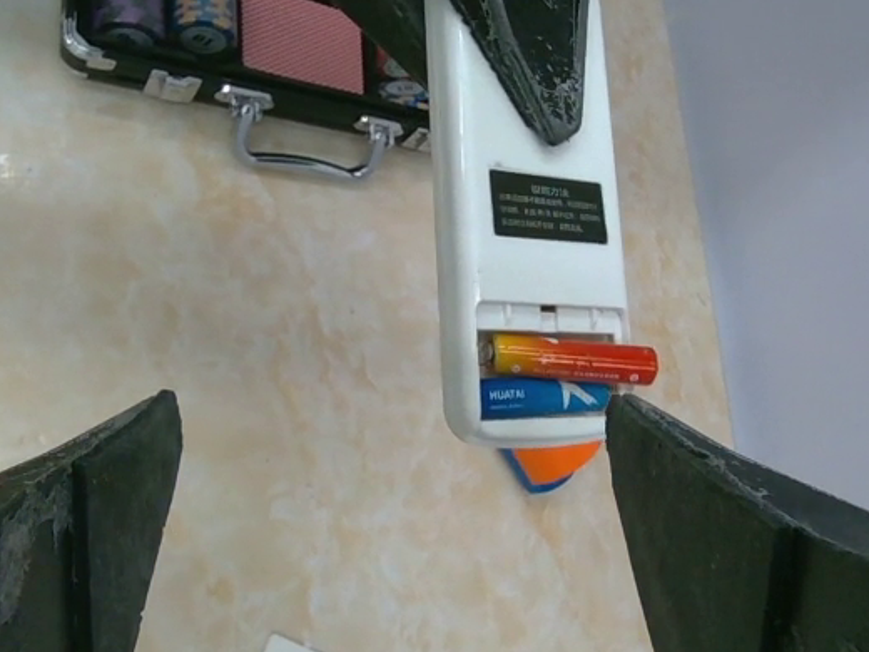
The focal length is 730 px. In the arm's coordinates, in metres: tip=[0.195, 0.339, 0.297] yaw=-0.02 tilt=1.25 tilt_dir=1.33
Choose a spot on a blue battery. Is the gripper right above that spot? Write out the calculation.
Blue battery: pixel (517, 398)
Going straight down, the gripper lands at: (90, 494)
Gap right in the picture ≈ 0.039 m
Gap up in the picture ≈ 0.009 m
Picture right, in the arm's axes = (cos(yaw), sin(yaw)) = (cos(-0.02), sin(-0.02)) = (1.000, -0.020)
Picture up, in the arm's axes = (-sin(yaw), cos(yaw)) = (0.020, 1.000)
Move = gap right * picture right + gap up * picture up = 0.039 * (1.000, -0.020) + 0.009 * (0.020, 1.000) = (0.039, 0.008) m
New position = tip + move = (0.195, 0.339) + (0.039, 0.008) = (0.234, 0.347) m
Distance to move = sqrt(0.039^2 + 0.008^2) = 0.040 m
Lined up (within 0.02 m)? 0.040 >= 0.02, so no
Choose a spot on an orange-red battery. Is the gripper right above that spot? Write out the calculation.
Orange-red battery: pixel (570, 360)
Going straight down, the gripper lands at: (90, 494)
Gap right in the picture ≈ 0.050 m
Gap up in the picture ≈ 0.019 m
Picture right, in the arm's axes = (cos(yaw), sin(yaw)) = (cos(-0.02), sin(-0.02)) = (1.000, -0.020)
Picture up, in the arm's axes = (-sin(yaw), cos(yaw)) = (0.020, 1.000)
Move = gap right * picture right + gap up * picture up = 0.050 * (1.000, -0.020) + 0.019 * (0.020, 1.000) = (0.050, 0.018) m
New position = tip + move = (0.195, 0.339) + (0.050, 0.018) = (0.245, 0.357) m
Distance to move = sqrt(0.050^2 + 0.018^2) = 0.053 m
Lined up (within 0.02 m)? 0.053 >= 0.02, so no
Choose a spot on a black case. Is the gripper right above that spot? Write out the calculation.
Black case: pixel (157, 69)
Going straight down, the gripper lands at: (90, 494)
Gap right in the picture ≈ -0.005 m, ignoring height (the point only appears right of the landing spot because of the viewpoint)
Gap up in the picture ≈ 0.231 m
Picture right, in the arm's axes = (cos(yaw), sin(yaw)) = (cos(-0.02), sin(-0.02)) = (1.000, -0.020)
Picture up, in the arm's axes = (-sin(yaw), cos(yaw)) = (0.020, 1.000)
Move = gap right * picture right + gap up * picture up = -0.005 * (1.000, -0.020) + 0.231 * (0.020, 1.000) = (0.000, 0.231) m
New position = tip + move = (0.195, 0.339) + (0.000, 0.231) = (0.195, 0.570) m
Distance to move = sqrt(0.000^2 + 0.231^2) = 0.231 m
Lined up (within 0.02 m)? 0.231 >= 0.02, so no
